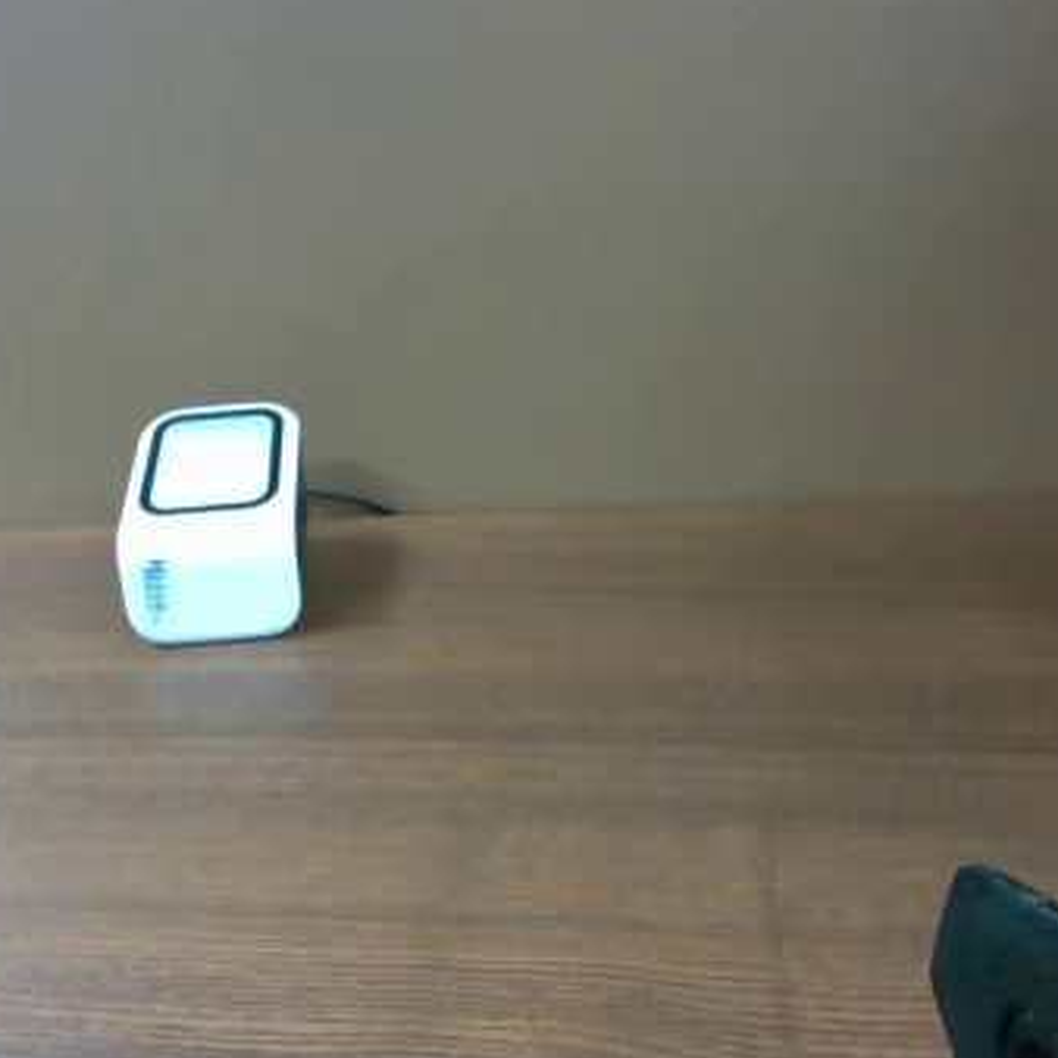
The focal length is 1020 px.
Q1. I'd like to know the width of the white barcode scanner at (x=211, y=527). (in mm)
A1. 92mm wide.

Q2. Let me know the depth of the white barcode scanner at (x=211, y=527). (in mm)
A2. 502mm or so.

